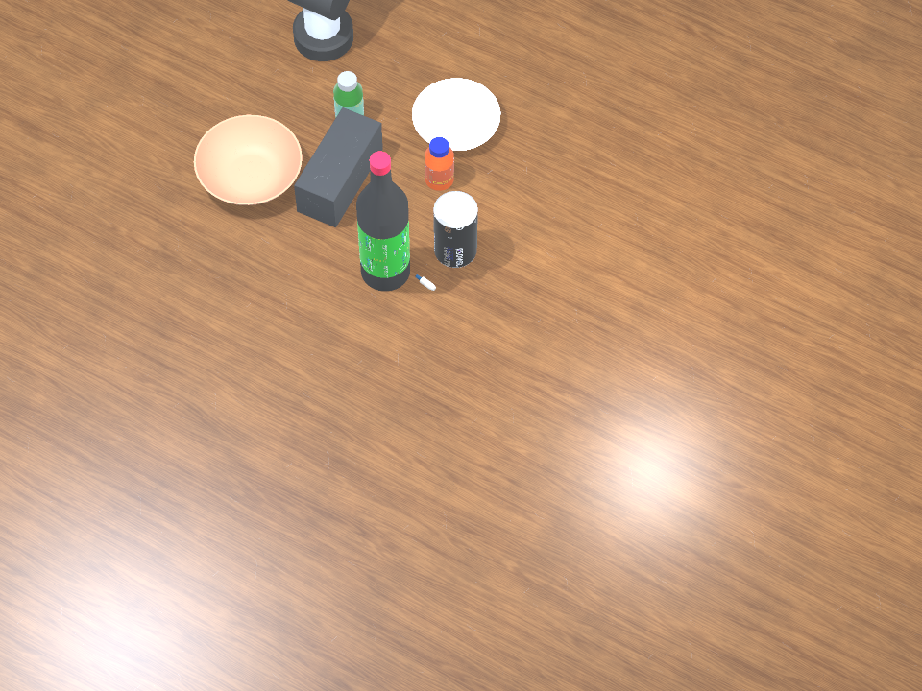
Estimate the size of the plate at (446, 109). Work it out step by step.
Physical span ≈ 13.6 cm
Opposite edges: (416, 100), (496, 126)
Apparent span = sqrt((496 - 416)^2 + (126 - 100)^2) = 84 px
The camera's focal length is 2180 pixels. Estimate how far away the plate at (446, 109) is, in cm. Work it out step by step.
Distance = focal length * physical span / apparent span = 2180 * 13.6 / 84 = 353.0 cm
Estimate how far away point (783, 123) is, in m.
3.49
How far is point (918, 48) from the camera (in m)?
3.56
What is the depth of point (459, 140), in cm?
346.3
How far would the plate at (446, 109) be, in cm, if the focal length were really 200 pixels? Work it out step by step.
Distance = focal length * physical span / apparent span = 200 * 13.6 / 84 = 32.4 cm
